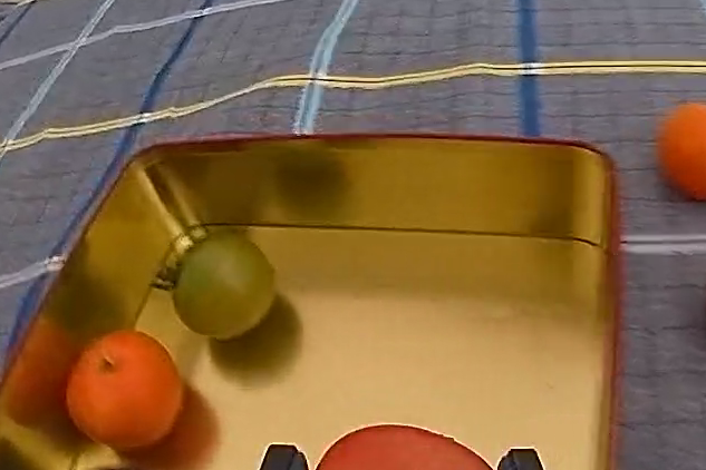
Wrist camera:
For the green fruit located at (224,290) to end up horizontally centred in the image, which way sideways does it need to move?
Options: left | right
right
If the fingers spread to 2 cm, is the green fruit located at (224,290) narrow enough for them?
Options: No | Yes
No
